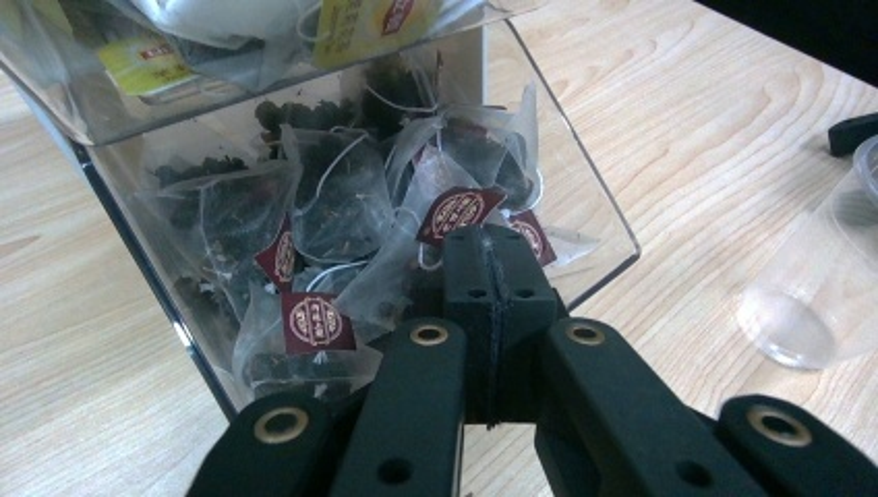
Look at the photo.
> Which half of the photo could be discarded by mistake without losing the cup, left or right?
Left.
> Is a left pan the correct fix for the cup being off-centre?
No.
